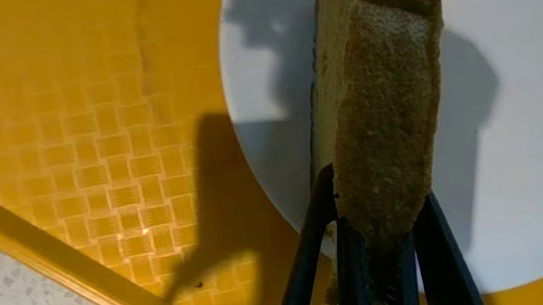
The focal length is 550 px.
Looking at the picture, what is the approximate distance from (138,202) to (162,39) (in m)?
0.07

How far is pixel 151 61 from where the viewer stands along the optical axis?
22.6 centimetres

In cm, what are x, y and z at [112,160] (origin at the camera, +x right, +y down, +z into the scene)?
(-6.3, 0.3, 22.7)

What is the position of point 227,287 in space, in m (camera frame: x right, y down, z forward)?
(-0.019, 0.057, 0.234)

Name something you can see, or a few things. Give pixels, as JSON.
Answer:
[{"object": "bread", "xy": [383, 67]}]

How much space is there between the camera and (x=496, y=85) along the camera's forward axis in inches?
9.11

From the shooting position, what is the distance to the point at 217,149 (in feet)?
0.76

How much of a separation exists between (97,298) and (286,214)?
0.262ft

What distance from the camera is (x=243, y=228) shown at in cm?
23.3

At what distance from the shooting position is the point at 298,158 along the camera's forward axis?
216 mm

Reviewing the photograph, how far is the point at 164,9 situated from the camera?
0.23 meters

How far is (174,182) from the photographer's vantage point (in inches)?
9.04

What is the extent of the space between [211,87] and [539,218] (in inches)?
5.97

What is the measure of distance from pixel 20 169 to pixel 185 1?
92 millimetres

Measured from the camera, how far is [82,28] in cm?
22.3
